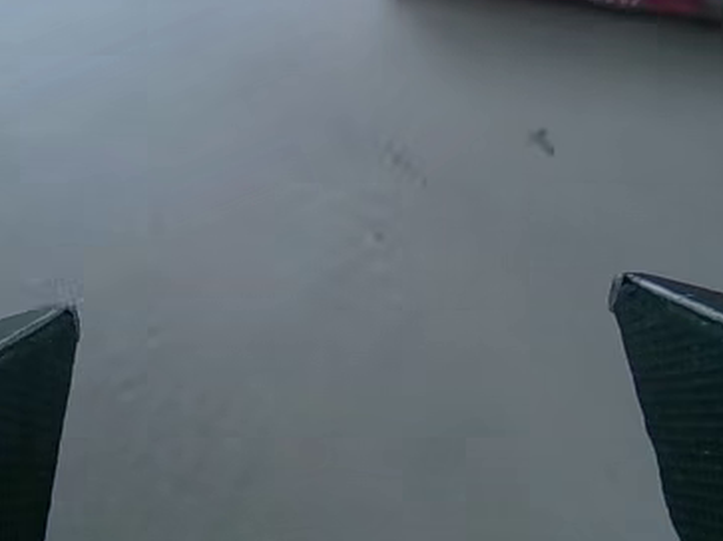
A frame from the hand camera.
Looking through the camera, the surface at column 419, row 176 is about 0.184 meters away.
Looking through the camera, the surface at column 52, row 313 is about 0.089 meters away.
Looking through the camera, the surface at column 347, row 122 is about 0.193 meters away.
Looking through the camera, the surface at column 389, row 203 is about 0.176 meters away.
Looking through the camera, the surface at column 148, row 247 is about 0.161 meters away.
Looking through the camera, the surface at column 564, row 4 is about 0.233 meters away.
